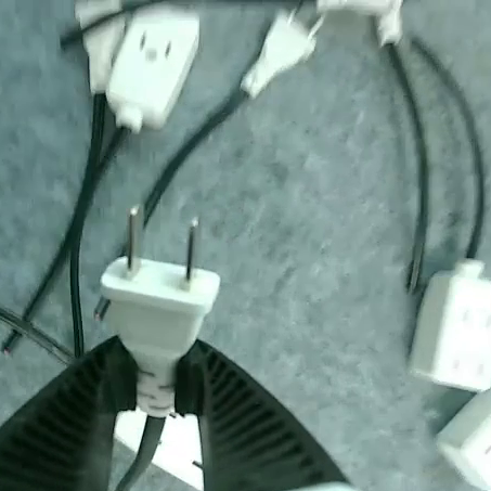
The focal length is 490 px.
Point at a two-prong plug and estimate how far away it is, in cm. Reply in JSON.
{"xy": [162, 300], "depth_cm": 9.3}
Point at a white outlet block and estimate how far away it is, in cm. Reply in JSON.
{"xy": [479, 441], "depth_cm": 20.8}
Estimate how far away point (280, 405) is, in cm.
9.9
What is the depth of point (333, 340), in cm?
22.8
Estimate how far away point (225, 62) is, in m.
0.24
